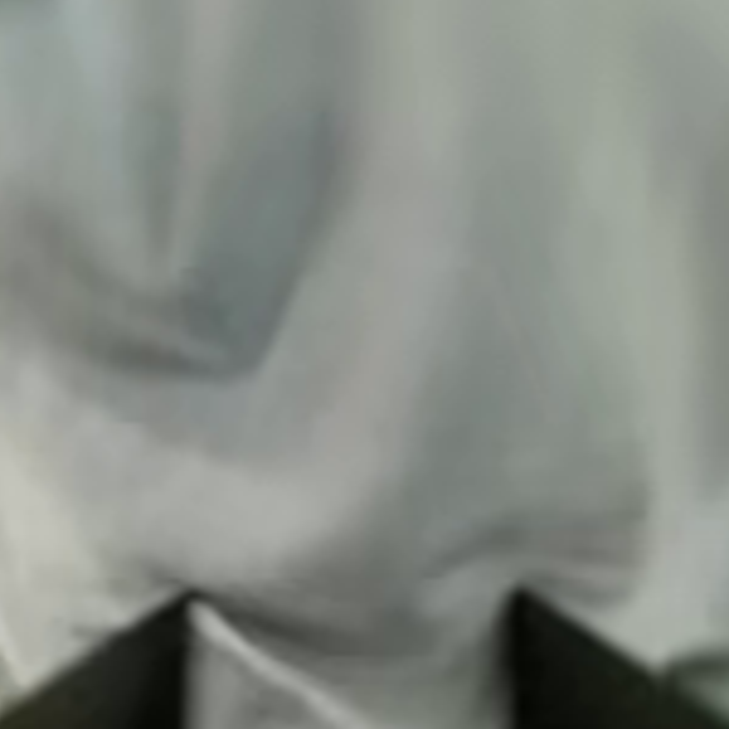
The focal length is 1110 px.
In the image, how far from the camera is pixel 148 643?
0.17m

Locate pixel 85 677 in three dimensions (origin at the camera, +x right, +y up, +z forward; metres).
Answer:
(-0.038, -0.043, 0.150)

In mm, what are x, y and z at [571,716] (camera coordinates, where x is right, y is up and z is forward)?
(29, -49, 155)

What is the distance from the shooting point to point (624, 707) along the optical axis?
0.472ft

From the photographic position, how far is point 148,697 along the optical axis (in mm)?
155

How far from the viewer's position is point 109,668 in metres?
0.15

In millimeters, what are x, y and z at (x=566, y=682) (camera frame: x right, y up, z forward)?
(29, -46, 158)

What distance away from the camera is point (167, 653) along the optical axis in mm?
166

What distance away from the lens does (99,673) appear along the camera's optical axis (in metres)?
0.15

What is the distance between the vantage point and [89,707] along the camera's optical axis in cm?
14.1

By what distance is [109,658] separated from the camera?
0.517 feet

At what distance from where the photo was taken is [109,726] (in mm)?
139
